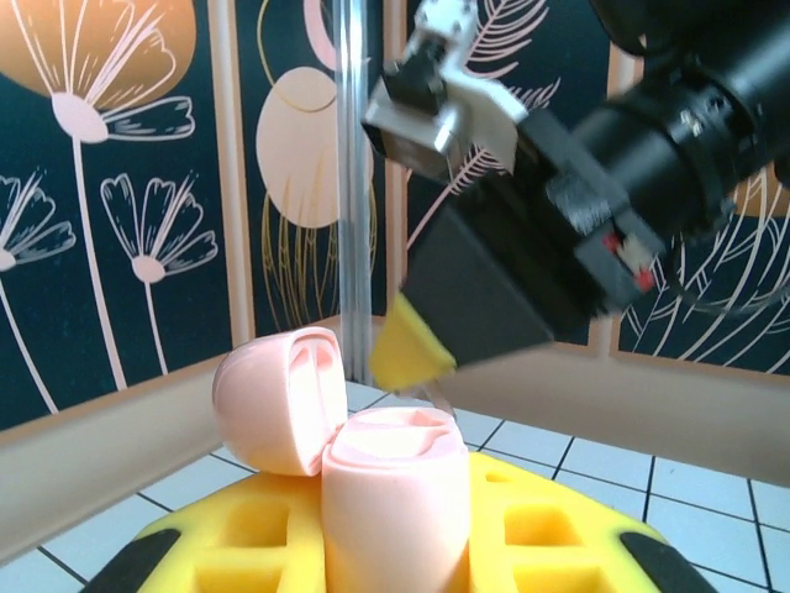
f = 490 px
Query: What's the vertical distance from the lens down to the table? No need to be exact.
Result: Roughly 34 cm.
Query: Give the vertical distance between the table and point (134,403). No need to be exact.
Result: Roughly 9 cm.
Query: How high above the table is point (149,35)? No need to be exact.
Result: Roughly 51 cm.
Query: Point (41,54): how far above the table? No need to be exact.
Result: Roughly 46 cm.
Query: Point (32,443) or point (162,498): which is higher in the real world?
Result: Point (32,443).
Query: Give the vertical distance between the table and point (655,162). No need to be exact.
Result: Roughly 34 cm.
